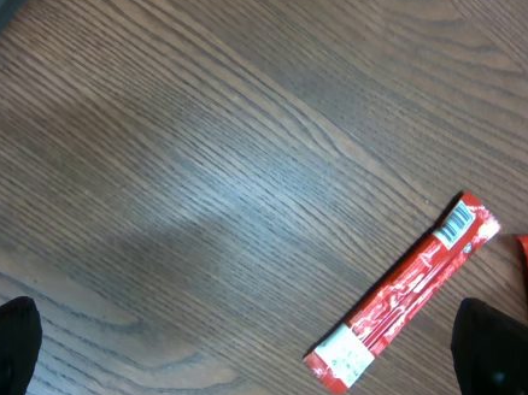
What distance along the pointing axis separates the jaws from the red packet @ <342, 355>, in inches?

roughly 3.8 in

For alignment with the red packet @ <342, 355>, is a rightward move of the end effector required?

yes

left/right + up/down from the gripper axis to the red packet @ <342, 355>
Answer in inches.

2.5 in right; 5.0 in down

